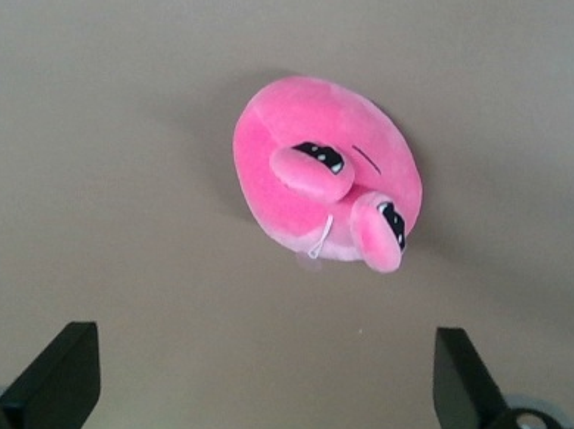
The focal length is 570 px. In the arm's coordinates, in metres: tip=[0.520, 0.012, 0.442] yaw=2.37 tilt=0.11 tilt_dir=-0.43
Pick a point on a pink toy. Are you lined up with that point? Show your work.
Pink toy: at (326, 169)
Going straight down, the gripper lands at: (324, 192)
Offset right in the picture ≈ 0.001 m
Offset up in the picture ≈ 0.015 m
Picture right, in the arm's axes = (cos(yaw), sin(yaw)) = (cos(2.37), sin(2.37)) = (-0.717, 0.697)
Picture up, in the arm's axes = (-sin(yaw), cos(yaw)) = (-0.697, -0.717)
Move = offset right × picture right + offset up × picture up = 0.001 × (-0.717, 0.697) + 0.015 × (-0.697, -0.717) = (-0.011, -0.010) m
Target = tip + move = (0.520, 0.012) + (-0.011, -0.010) = (0.509, 0.002) m
Distance to move = √((-0.011)² + (-0.010)²) = 0.015 m
Lined up (within 0.02 m)? 0.015 < 0.02, so yes
